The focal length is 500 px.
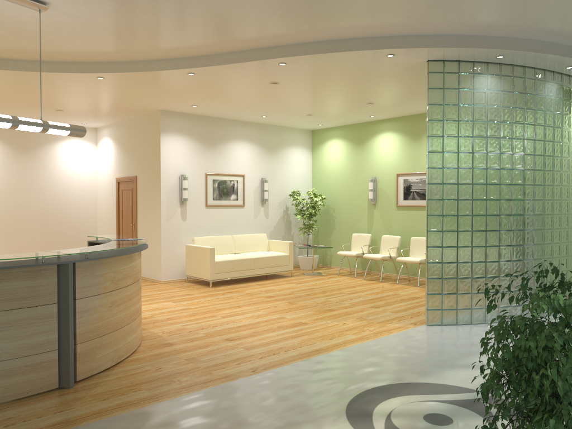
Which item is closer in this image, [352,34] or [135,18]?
[135,18]

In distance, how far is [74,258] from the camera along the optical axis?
4.35m

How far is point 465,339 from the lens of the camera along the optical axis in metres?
5.65

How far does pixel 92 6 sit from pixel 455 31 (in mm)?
3893

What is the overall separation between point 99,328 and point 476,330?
14.2 feet

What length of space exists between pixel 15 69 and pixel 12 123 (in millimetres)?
2697

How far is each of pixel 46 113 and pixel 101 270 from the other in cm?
667

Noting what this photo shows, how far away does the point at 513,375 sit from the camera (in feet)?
4.77

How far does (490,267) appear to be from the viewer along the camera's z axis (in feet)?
21.0

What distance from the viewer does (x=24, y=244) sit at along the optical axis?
10890 mm

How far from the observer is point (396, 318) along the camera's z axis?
263 inches

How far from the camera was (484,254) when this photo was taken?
250 inches

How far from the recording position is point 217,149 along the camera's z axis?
10.4 meters

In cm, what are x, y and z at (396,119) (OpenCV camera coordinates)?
(231, -198, 1037)

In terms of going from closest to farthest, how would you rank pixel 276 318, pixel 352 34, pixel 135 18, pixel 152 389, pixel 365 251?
pixel 152 389 → pixel 135 18 → pixel 352 34 → pixel 276 318 → pixel 365 251

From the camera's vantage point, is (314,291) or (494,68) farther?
(314,291)

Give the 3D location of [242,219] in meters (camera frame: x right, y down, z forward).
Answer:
(-0.95, 0.10, 10.86)

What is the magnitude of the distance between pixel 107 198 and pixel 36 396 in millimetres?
7975

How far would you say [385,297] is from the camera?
8.18 metres

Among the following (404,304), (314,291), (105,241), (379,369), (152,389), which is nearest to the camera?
(152,389)

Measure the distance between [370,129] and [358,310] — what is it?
5.02 meters

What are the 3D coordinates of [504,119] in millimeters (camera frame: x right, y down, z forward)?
(2818, -1223, 6399)

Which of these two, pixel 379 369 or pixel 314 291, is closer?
pixel 379 369
